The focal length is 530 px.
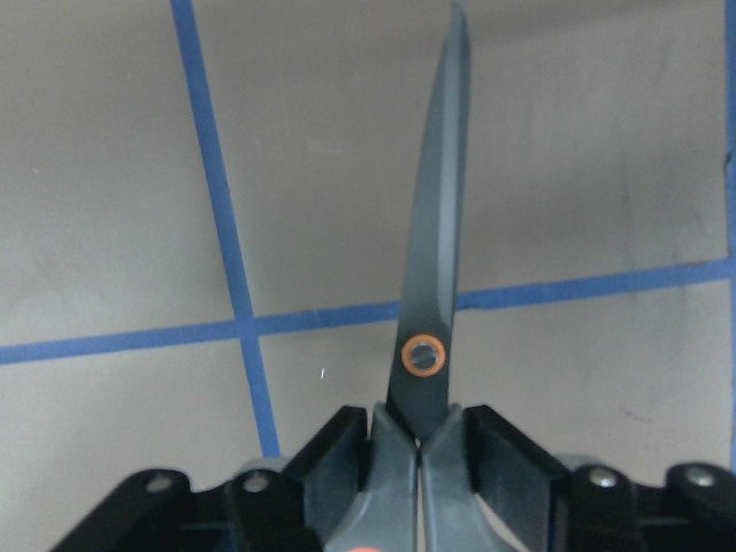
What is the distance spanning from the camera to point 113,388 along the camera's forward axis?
28.7 cm

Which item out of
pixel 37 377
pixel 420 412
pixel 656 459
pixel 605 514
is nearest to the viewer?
pixel 605 514

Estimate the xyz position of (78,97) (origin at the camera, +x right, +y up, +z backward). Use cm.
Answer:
(-14.5, 8.7, -26.1)

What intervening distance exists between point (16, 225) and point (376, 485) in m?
0.249

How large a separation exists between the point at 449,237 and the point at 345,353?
14.7 cm

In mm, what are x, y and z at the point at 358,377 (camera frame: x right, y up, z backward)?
(-8, -53, -274)

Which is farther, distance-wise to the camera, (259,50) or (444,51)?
(259,50)

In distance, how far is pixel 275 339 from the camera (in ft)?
0.899

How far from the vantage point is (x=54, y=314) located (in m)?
0.282

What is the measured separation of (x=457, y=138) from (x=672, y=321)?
0.176 m

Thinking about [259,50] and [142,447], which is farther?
[142,447]

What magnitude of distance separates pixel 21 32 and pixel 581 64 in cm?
26.7

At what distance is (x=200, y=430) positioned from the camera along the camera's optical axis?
287 millimetres

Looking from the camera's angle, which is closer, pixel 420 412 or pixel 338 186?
pixel 420 412

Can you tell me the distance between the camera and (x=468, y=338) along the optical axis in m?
0.266

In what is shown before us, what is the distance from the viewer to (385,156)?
0.254 meters

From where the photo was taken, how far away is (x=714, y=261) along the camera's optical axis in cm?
24.8

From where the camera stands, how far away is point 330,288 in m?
0.267

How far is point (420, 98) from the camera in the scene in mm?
248

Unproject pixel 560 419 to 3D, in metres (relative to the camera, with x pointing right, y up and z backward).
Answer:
(0.095, -0.074, -0.270)

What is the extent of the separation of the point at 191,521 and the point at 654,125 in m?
0.244

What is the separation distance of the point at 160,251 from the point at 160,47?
9.8 centimetres

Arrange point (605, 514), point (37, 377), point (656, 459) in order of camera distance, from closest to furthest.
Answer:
point (605, 514) → point (656, 459) → point (37, 377)
